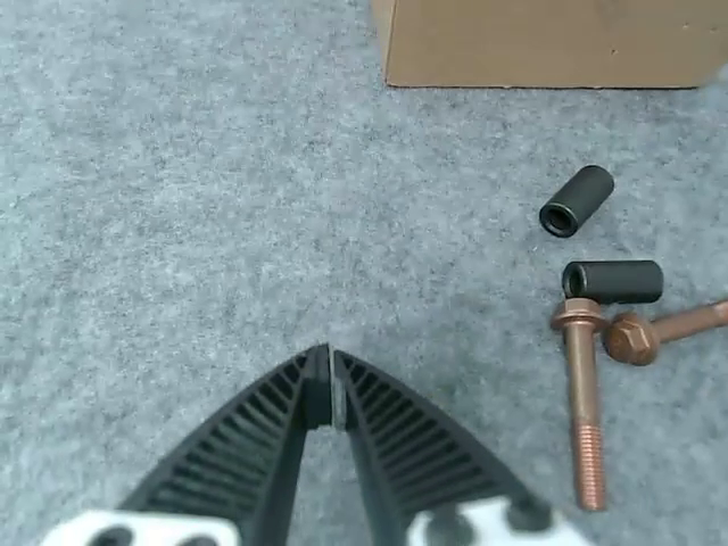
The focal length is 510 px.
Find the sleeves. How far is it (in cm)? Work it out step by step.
Pixel: (577, 201)
Opposite edges: (547, 231), (605, 170)
Size in the image = √((605 - 547)² + (231 - 170)²) = 84 px
Physical size ≈ 3.8 cm
Distance = focal length · physical size / size in the image = 510 · 3.8 / 84 = 23.1 cm
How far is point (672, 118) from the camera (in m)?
0.28
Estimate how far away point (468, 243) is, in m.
0.23
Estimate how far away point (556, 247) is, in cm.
22.9
